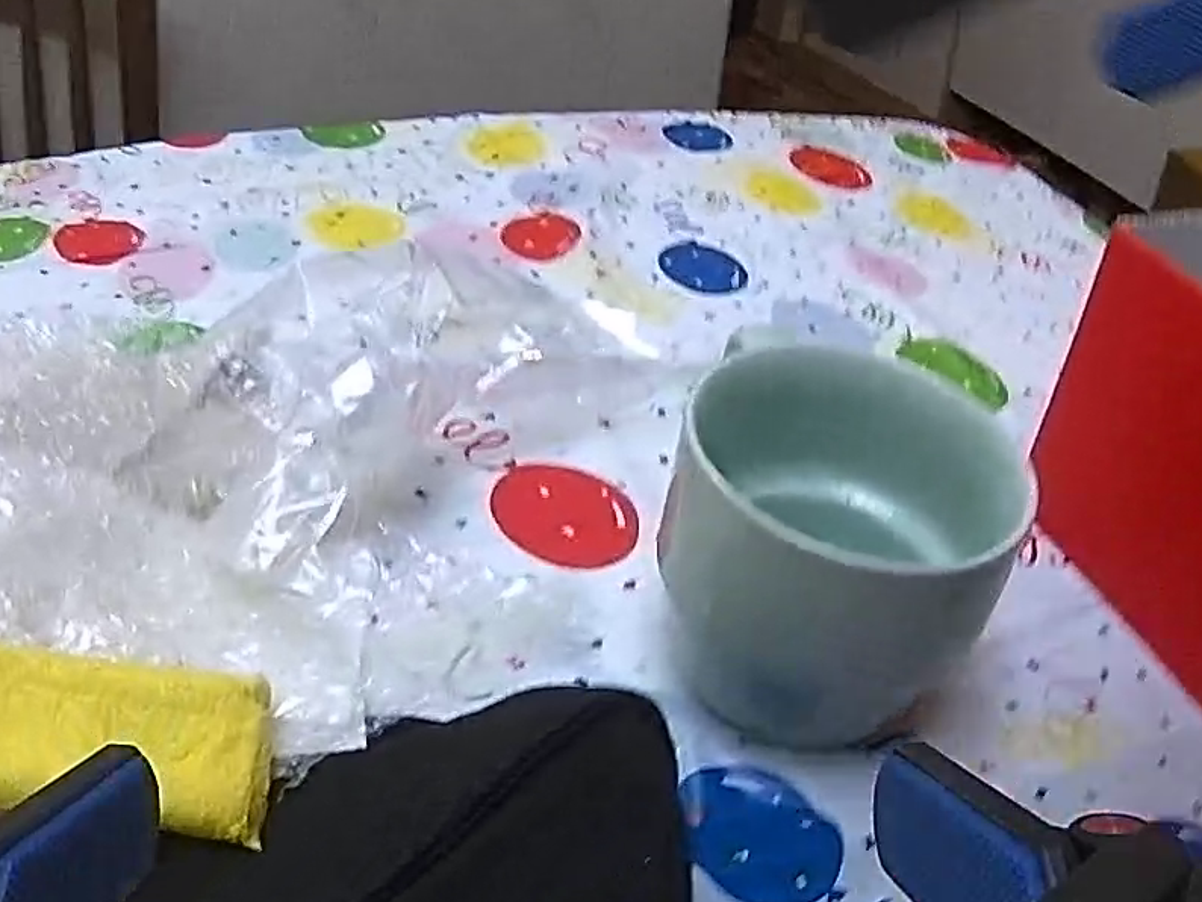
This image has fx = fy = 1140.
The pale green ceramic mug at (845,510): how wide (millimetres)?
Maybe 80 millimetres.
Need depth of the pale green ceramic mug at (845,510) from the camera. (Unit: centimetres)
I'd estimate 31.0 centimetres.
